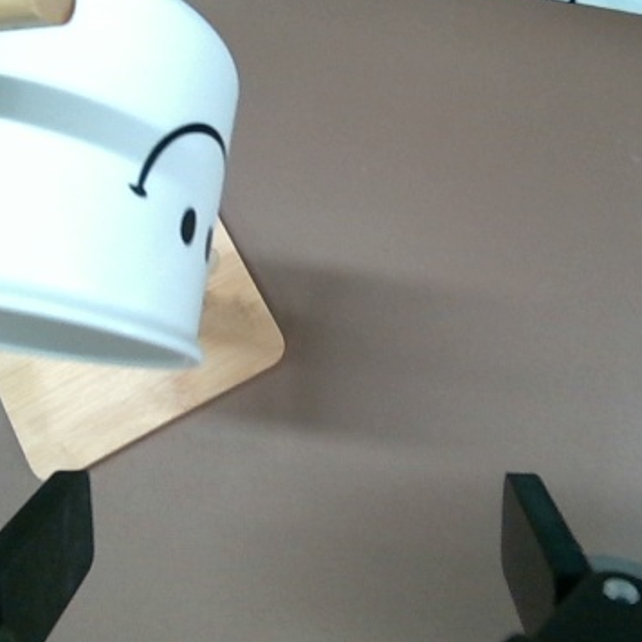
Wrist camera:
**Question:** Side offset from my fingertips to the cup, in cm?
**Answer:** For the fingers to line up with the cup, the hand should shift 5.2 cm left.

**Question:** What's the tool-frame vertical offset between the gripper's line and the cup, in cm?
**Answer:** To bring the jaws onto the cup vertically in the wrist view, the gripper should travel 8.1 cm up.

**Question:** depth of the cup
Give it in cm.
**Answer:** The camera is separated from the cup by 14.9 cm.

